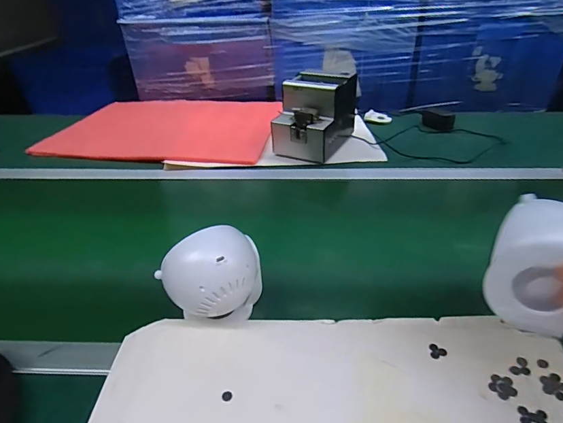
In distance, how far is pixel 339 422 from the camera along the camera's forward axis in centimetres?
35.8

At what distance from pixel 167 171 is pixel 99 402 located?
0.52 metres

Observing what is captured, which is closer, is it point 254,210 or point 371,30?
point 371,30

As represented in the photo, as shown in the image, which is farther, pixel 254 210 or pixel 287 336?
pixel 254 210

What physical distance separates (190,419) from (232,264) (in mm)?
157

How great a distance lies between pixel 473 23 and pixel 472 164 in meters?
0.48

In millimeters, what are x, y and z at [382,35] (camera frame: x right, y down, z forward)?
(279, -485, 1087)

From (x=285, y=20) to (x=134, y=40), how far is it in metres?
0.43

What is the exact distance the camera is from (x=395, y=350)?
42.5cm

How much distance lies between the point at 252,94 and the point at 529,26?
2.548 feet

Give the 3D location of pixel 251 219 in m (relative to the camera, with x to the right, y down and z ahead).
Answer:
(-0.099, 0.028, 1.291)

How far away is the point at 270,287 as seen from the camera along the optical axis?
130.7 centimetres

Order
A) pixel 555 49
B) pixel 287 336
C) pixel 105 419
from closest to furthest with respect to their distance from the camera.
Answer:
pixel 105 419 → pixel 287 336 → pixel 555 49

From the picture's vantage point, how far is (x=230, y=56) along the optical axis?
1131 mm

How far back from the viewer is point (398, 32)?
1.08 metres

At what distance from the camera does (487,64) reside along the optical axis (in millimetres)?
1118

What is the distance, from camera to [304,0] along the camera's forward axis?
105.3 cm

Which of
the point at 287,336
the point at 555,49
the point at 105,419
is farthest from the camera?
the point at 555,49

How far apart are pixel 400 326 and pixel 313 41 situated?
35.32 inches

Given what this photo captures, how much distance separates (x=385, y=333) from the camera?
17.39 inches

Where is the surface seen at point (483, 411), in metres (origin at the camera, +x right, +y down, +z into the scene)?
(0.197, 0.196, 0.367)

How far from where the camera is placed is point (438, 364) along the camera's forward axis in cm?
41.2

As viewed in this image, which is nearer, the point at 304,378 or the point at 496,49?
the point at 304,378
